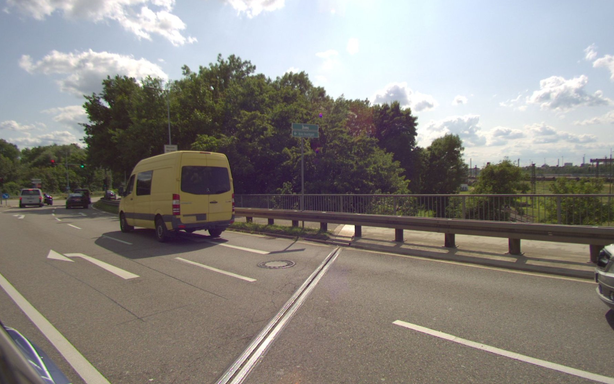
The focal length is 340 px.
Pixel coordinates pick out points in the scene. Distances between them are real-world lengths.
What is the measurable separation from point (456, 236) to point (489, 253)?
0.74 meters

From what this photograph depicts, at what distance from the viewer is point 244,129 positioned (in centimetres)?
2137

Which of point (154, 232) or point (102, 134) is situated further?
point (102, 134)

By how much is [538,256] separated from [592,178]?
18.2 metres

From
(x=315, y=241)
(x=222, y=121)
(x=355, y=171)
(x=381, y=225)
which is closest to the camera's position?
(x=381, y=225)

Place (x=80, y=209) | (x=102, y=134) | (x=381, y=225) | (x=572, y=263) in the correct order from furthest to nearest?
(x=102, y=134) → (x=80, y=209) → (x=381, y=225) → (x=572, y=263)

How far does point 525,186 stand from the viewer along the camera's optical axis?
113 feet

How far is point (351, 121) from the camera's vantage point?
57195 millimetres

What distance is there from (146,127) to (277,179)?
11581 mm

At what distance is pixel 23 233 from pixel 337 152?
14.7 metres

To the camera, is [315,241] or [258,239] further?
[258,239]

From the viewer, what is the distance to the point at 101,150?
34812 mm

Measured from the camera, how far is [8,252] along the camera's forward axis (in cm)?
924

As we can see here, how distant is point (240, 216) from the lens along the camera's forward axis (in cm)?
1020

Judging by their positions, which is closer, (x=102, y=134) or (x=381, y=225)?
(x=381, y=225)

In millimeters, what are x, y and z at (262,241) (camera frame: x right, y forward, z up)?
(-1381, 10721, -1492)

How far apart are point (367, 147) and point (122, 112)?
23609 millimetres

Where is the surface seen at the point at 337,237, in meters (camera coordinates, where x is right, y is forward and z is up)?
(0.89, 10.20, -1.31)

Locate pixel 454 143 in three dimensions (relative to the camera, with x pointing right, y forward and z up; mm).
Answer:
(28274, 65224, 8994)

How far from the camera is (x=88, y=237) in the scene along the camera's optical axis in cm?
1222

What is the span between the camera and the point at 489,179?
3669cm

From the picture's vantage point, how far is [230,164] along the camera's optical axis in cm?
1000

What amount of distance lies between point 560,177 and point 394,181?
40.5 ft
